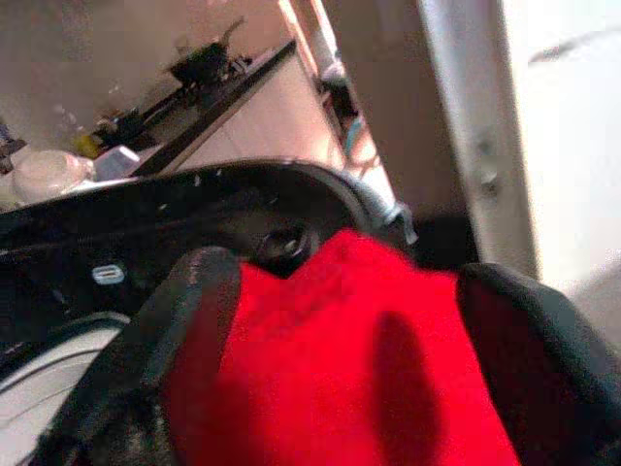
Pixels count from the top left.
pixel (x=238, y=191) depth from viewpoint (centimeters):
26.1
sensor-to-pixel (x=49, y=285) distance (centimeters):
37.3
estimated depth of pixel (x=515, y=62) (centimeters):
24.7
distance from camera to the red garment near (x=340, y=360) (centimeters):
11.7
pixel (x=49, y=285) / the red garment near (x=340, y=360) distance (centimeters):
36.5
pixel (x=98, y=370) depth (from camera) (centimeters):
6.1
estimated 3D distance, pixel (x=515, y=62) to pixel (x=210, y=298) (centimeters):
25.5
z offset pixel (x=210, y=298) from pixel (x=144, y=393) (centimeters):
2.1
